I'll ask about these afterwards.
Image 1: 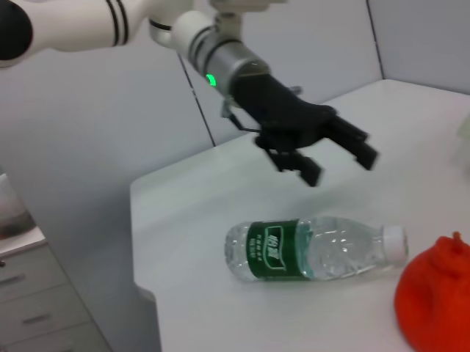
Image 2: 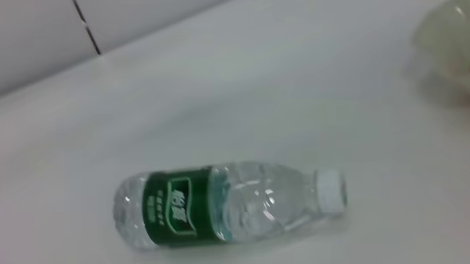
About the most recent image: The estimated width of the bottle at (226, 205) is 6.0 centimeters.
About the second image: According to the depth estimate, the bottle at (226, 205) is 43.0 centimeters from the camera.
